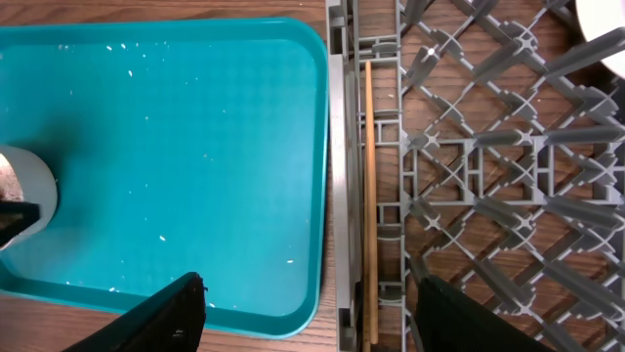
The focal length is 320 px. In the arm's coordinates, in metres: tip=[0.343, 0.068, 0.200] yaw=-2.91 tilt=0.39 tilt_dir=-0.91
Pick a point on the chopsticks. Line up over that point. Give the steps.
Chopsticks: pixel (371, 196)
Going straight down, the gripper lands at: (339, 217)
Offset right in the image: about 0.020 m
Offset up in the image: about 0.003 m
Image right, in the arm's axes = (cos(yaw), sin(yaw)) = (cos(-2.91), sin(-2.91)) = (-0.973, -0.230)
Image up, in the arm's axes = (-sin(yaw), cos(yaw)) = (0.230, -0.973)
Move = offset right * image right + offset up * image up = 0.020 * (-0.973, -0.230) + 0.003 * (0.230, -0.973) = (-0.019, -0.008) m
New position = tip + move = (0.343, 0.068) + (-0.019, -0.008) = (0.324, 0.060) m
Distance to move = sqrt((-0.019)^2 + (-0.008)^2) = 0.021 m
Lined up before moving (within 0.02 m)? 0.021 >= 0.02, so no
